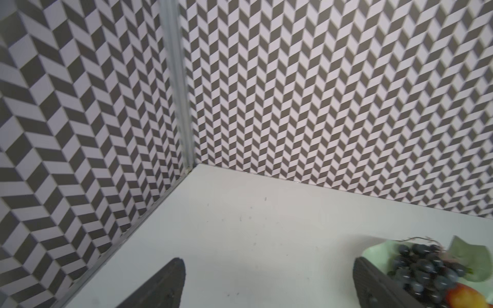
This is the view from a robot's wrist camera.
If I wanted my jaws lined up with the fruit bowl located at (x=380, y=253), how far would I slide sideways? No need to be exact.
Right: 20 cm
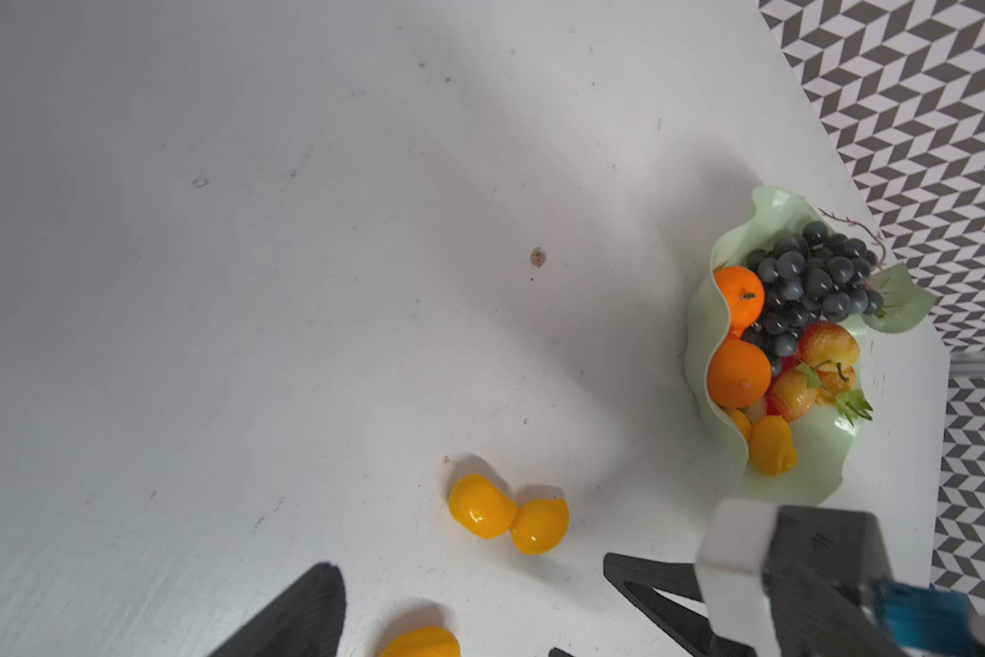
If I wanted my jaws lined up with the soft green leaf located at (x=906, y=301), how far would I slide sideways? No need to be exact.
Right: 29 cm
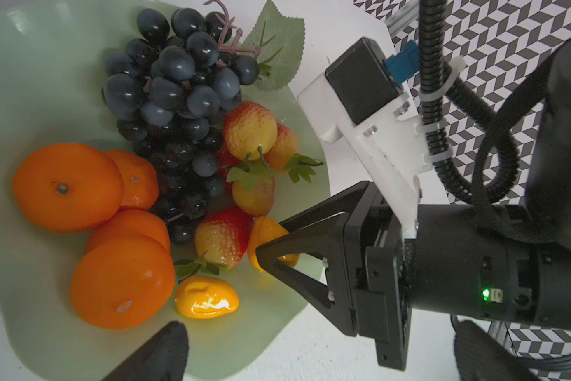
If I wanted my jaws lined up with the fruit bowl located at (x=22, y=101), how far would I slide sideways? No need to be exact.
Left: 14 cm
